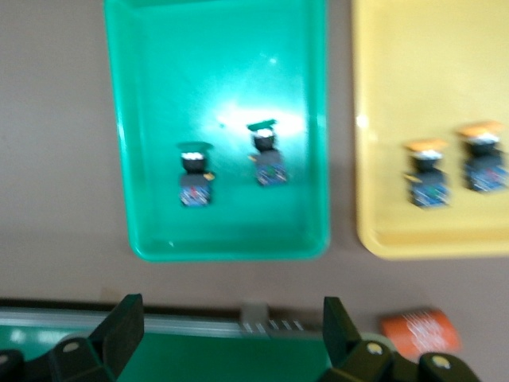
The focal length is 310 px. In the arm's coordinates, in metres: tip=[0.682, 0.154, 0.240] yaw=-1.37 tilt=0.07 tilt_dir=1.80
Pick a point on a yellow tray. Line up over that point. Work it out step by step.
Yellow tray: at (432, 57)
Going straight down, the gripper lands at: (259, 216)
Gap right in the image ≈ 0.207 m
Gap up in the image ≈ 0.191 m
Image right, in the arm's axes = (cos(yaw), sin(yaw)) = (cos(-1.37), sin(-1.37)) = (0.199, -0.980)
Image up, in the arm's axes = (-sin(yaw), cos(yaw)) = (0.980, 0.199)
Move = gap right × image right + gap up × image up = 0.207 × (0.199, -0.980) + 0.191 × (0.980, 0.199) = (0.228, -0.165) m
Target = tip + move = (0.682, 0.154) + (0.228, -0.165) = (0.910, -0.011) m
Length of the move = √(0.228² + (-0.165)²) = 0.281 m
Lined up to begin with (within 0.02 m)? 0.281 ≥ 0.02, so no
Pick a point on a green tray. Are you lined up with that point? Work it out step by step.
Green tray: at (202, 69)
Going straight down, the gripper lands at: (259, 216)
Gap right in the image ≈ -0.068 m
Gap up in the image ≈ 0.185 m
Image right, in the arm's axes = (cos(yaw), sin(yaw)) = (cos(-1.37), sin(-1.37)) = (0.199, -0.980)
Image up, in the arm's axes = (-sin(yaw), cos(yaw)) = (0.980, 0.199)
Move = gap right × image right + gap up × image up = -0.068 × (0.199, -0.980) + 0.185 × (0.980, 0.199) = (0.168, 0.103) m
Target = tip + move = (0.682, 0.154) + (0.168, 0.103) = (0.850, 0.257) m
Length of the move = √(0.168² + 0.103²) = 0.197 m
Lined up (within 0.02 m)? 0.197 ≥ 0.02, so no
